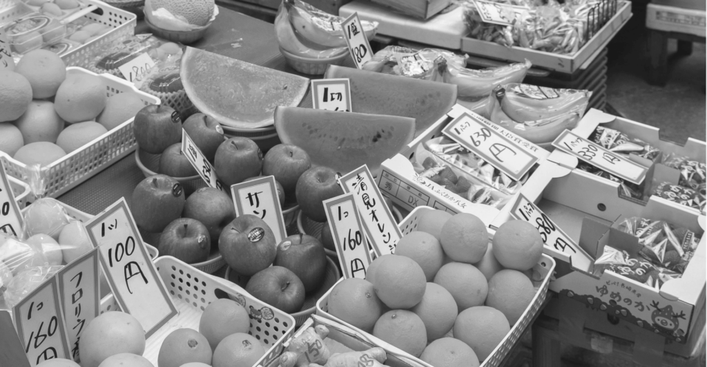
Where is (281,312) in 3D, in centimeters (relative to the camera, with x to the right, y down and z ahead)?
(-15, 27, 130)

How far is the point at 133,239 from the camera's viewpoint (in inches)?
52.9

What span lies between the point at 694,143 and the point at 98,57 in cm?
211

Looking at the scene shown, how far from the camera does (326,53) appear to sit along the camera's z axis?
8.12ft

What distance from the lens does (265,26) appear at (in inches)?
114

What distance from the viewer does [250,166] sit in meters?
1.73

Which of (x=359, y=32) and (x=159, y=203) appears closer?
(x=159, y=203)

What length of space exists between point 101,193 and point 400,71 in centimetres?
118

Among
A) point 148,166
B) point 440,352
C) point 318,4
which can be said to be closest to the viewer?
point 440,352

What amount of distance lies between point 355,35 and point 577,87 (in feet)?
3.55

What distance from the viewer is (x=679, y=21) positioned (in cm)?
411

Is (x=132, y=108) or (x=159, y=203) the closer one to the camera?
(x=159, y=203)

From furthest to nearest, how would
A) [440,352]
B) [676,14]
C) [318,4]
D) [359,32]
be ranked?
[676,14], [318,4], [359,32], [440,352]

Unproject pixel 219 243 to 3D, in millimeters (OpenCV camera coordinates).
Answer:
(-313, 141, 1468)

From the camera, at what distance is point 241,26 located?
9.45 ft

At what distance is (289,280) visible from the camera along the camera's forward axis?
1429 mm

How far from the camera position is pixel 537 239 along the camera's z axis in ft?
4.77

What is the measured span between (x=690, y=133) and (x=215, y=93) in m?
3.34

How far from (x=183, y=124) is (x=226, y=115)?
22cm

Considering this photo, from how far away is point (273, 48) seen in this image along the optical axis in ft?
8.84

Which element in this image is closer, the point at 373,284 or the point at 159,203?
the point at 373,284

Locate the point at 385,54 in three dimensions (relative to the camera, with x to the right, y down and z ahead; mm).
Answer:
(129, -519, 2518)

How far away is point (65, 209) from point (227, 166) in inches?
16.5
